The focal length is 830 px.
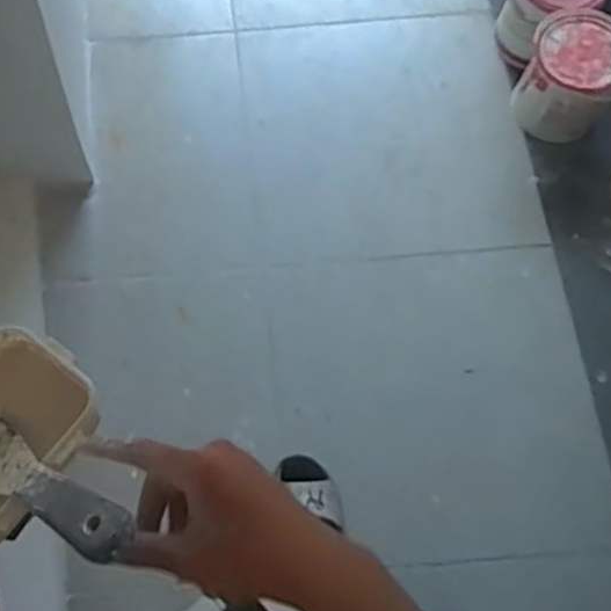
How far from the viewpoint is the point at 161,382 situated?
160.9 cm

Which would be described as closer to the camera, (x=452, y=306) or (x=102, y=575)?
(x=102, y=575)

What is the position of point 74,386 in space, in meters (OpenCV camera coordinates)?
(-0.153, 0.054, 0.537)

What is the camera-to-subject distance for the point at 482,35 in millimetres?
1946

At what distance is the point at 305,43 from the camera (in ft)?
6.29

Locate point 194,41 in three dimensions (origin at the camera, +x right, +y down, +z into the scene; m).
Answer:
(-0.258, -0.611, 1.888)

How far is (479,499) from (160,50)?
1166mm

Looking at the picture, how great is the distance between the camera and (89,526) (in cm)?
45.7

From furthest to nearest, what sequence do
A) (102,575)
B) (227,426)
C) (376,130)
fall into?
(376,130)
(227,426)
(102,575)

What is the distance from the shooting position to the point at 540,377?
1.60m

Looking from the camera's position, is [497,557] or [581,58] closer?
[497,557]

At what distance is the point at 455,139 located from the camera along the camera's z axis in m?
1.85

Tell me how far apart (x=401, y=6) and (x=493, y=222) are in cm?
59.3

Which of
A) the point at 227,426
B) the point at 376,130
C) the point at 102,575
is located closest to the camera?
the point at 102,575

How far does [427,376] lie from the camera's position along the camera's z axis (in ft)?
5.36

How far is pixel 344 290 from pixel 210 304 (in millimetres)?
271

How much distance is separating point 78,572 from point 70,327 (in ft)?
1.50

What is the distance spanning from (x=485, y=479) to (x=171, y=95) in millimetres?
1027

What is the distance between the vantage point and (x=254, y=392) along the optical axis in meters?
1.62

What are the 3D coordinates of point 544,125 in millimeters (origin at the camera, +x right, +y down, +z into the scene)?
(490, -376, 1812)

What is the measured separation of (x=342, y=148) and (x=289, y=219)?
0.714ft

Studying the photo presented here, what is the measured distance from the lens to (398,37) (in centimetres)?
195.2

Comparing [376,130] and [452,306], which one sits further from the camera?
[376,130]
